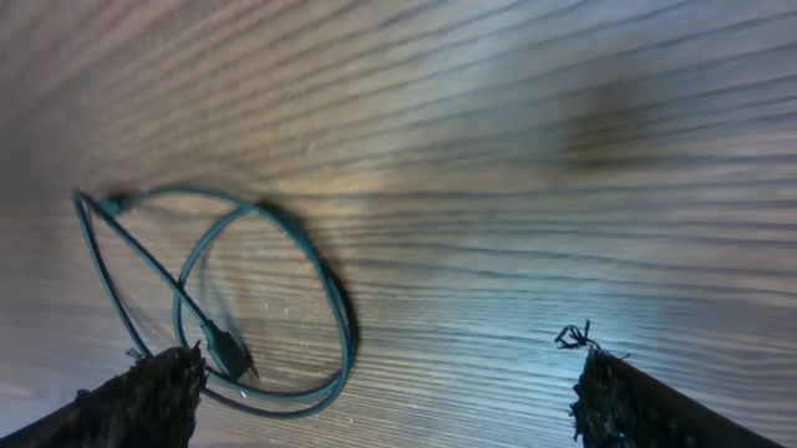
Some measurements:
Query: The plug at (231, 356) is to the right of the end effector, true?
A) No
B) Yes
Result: A
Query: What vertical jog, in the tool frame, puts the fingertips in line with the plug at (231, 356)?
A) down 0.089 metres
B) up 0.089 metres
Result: A
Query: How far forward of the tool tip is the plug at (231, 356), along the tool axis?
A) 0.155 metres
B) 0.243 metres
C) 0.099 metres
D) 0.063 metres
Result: C
